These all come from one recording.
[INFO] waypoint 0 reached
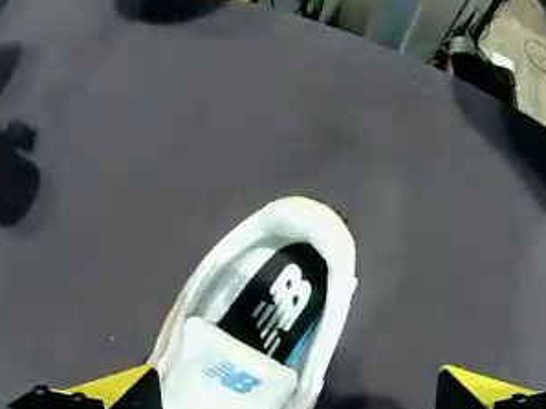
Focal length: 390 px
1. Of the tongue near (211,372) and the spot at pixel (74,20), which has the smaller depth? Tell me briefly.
I'd say the tongue near (211,372).
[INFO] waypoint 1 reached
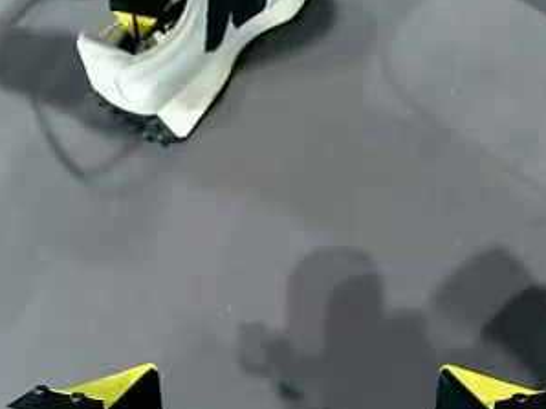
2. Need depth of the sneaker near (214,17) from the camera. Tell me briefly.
Estimated at 11.4 inches.
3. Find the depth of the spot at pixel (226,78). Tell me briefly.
It's about 13.4 inches away.
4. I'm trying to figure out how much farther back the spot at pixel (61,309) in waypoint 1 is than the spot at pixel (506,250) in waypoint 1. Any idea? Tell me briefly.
That's about 2.6 inches.
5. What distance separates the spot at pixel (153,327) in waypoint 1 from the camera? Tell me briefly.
Estimated at 11.9 inches.
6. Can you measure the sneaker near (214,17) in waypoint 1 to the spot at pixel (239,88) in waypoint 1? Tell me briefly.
Around 2.9 inches, point to point.
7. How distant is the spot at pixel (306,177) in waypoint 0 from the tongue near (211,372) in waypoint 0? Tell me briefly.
It comes to 7.5 inches.
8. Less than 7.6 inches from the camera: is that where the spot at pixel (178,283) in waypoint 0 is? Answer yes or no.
No
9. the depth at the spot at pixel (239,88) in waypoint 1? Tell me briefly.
The camera is 13.6 inches from the spot at pixel (239,88) in waypoint 1.
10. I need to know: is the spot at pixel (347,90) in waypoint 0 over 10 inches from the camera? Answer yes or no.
Yes
